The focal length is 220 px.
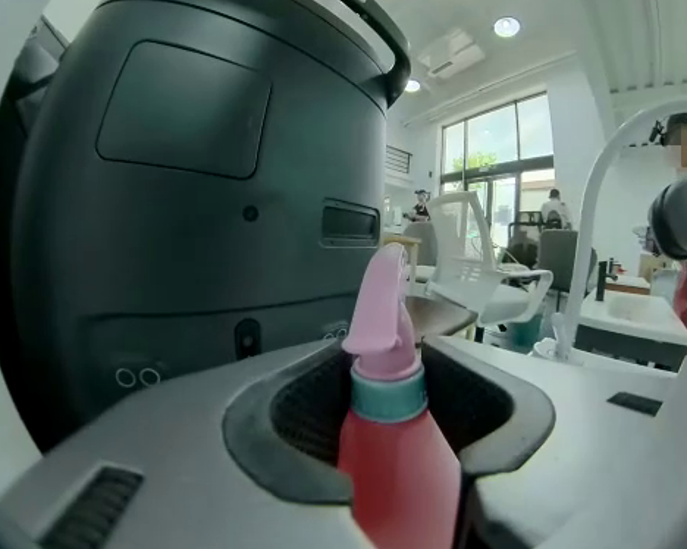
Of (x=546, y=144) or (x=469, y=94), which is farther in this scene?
(x=469, y=94)

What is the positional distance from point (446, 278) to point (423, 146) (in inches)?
256.74

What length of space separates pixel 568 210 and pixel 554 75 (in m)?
2.995

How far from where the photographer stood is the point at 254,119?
191 mm

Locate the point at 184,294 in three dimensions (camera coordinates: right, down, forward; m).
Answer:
(-0.147, 0.022, 0.192)

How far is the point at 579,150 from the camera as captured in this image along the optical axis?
2264 millimetres

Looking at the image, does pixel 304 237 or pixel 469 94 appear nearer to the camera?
pixel 304 237

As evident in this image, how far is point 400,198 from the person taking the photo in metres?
6.506

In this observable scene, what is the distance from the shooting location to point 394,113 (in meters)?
5.459

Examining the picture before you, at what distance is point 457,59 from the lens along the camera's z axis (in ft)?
10.411

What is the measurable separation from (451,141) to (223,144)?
6.983m

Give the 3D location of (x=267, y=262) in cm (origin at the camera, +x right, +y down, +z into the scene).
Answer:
(-8.1, -1.2, 23.7)

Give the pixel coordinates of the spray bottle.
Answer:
(397, 486)

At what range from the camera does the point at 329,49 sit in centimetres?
21.4

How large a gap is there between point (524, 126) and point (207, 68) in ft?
19.910

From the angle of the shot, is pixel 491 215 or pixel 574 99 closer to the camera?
pixel 574 99

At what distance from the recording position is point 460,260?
0.958 metres

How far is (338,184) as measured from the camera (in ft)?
0.909
